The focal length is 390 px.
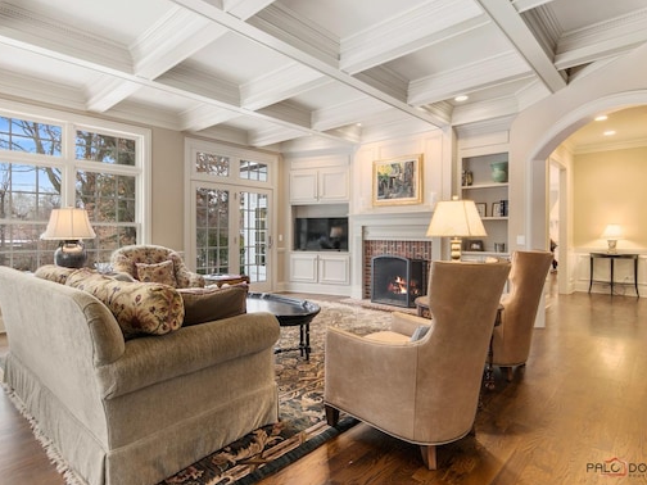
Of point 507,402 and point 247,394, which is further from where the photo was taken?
point 507,402

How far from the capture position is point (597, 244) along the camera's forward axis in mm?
7600

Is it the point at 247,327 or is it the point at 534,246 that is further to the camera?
the point at 534,246

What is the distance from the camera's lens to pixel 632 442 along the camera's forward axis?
225 cm

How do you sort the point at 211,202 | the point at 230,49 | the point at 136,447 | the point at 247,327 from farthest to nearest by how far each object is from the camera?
the point at 211,202 > the point at 230,49 > the point at 247,327 > the point at 136,447

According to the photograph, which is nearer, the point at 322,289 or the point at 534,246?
the point at 534,246

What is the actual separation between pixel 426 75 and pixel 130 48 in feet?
10.0

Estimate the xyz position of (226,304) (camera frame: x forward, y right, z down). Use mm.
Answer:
(2031, -517, 327)

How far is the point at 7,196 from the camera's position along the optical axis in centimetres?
422

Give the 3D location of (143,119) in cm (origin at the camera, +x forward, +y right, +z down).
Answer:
(520, -252, -171)

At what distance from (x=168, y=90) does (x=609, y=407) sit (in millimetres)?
4578

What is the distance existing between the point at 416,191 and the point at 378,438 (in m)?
4.20

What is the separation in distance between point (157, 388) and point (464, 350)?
4.68 ft

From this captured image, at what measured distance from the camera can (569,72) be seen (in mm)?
4183

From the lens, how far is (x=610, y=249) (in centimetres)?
738

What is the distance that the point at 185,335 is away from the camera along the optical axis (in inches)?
70.5

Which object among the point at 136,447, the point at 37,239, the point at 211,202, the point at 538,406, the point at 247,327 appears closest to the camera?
the point at 136,447

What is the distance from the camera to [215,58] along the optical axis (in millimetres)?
3739

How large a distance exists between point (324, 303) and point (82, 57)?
435 centimetres

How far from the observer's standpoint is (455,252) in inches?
132

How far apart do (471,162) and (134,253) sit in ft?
15.9

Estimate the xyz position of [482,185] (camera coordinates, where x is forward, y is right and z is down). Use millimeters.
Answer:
(5498, 2175, -798)

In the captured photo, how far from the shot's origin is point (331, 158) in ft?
22.7
